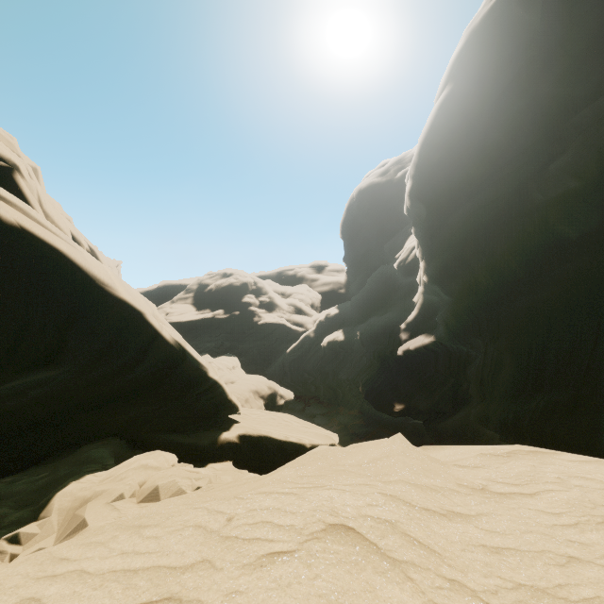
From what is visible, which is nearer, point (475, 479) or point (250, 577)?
point (250, 577)

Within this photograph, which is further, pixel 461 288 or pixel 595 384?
pixel 461 288

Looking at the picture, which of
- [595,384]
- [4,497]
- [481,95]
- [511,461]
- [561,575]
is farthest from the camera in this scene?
[481,95]

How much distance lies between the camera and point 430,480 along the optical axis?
2195 millimetres

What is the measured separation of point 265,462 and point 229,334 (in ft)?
157

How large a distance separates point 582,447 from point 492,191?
1602 cm

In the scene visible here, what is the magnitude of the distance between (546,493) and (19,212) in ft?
32.7

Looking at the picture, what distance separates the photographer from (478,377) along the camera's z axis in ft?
72.1

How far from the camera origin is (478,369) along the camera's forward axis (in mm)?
22219

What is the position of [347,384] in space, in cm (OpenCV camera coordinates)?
(697, 1257, 4597)

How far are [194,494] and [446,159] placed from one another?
28.4m

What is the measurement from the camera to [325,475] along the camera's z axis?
2230 mm

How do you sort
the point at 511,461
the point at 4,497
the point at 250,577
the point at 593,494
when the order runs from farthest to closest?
1. the point at 4,497
2. the point at 511,461
3. the point at 593,494
4. the point at 250,577

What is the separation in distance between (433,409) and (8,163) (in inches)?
1236

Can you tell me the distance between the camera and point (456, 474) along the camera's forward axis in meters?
2.50

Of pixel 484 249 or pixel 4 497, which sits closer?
pixel 4 497

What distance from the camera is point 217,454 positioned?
425 inches

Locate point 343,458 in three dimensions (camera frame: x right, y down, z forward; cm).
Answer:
(39, 148, 287)

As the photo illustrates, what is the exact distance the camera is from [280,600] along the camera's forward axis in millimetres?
1137

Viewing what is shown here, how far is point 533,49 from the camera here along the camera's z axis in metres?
17.6

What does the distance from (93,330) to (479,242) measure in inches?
907

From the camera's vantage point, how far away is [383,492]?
193cm

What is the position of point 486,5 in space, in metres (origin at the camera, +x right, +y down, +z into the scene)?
(13.27, -21.35, 21.72)
